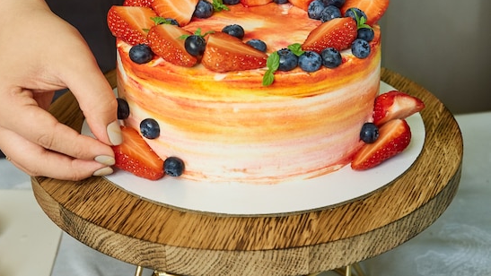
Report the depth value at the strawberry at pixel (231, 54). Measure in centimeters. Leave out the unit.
71.5
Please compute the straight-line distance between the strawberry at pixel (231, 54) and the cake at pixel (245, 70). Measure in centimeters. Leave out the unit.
1.5
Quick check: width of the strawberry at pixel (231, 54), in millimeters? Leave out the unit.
23
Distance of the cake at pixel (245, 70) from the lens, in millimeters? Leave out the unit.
720
